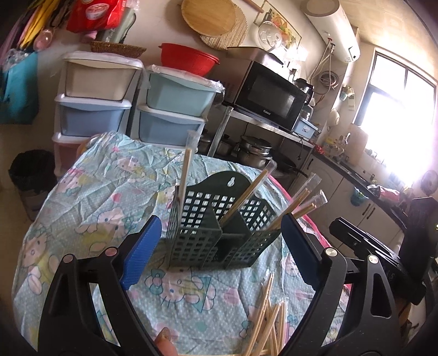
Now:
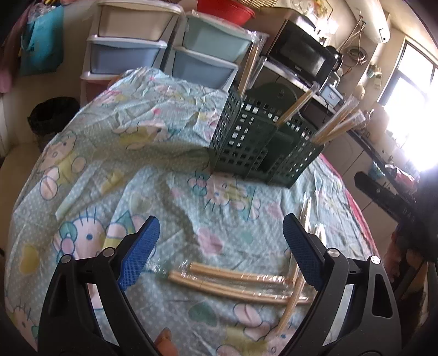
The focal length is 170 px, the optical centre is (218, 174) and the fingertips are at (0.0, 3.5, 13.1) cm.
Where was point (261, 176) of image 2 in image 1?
[217, 264]
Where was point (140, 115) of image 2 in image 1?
[101, 204]
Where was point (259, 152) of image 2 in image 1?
[209, 250]
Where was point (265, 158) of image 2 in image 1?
[216, 252]
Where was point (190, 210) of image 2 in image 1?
[148, 309]
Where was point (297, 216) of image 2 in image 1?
[256, 295]
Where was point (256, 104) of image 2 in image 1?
[206, 196]
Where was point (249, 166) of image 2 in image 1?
[203, 260]
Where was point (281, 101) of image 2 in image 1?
[232, 188]
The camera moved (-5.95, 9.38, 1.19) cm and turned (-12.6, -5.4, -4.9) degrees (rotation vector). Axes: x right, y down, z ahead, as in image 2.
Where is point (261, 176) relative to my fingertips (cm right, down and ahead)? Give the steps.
Same point in image 1: (217, 264)
Lens distortion: too large to triangulate
Depth ≈ 28.8 cm
Right of the camera = (x - centre x) · depth / focal length = (261 - 218) · 28.8 / 170 = 7.3 cm
Down from the camera = (y - centre y) · depth / focal length = (176 - 174) · 28.8 / 170 = 0.3 cm
From the fingertips = (right, down, depth) - fingertips = (7.3, 0.3, 28.8) - (0.0, 3.5, 13.1) = (7.3, -3.2, 15.7) cm
Is that point where the fingertips would close? no
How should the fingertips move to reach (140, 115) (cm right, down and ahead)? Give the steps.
Same point in image 1: (101, 204)
Lens distortion: too large to triangulate
Depth ≈ 29.3 cm
Right of the camera ≈ -15.3 cm
Down from the camera ≈ -11.6 cm
From the fingertips = (right, down, depth) - fingertips = (-15.3, -11.6, 29.3) - (0.0, 3.5, 13.1) = (-15.3, -15.1, 16.2) cm
Is that point where the fingertips would close? no
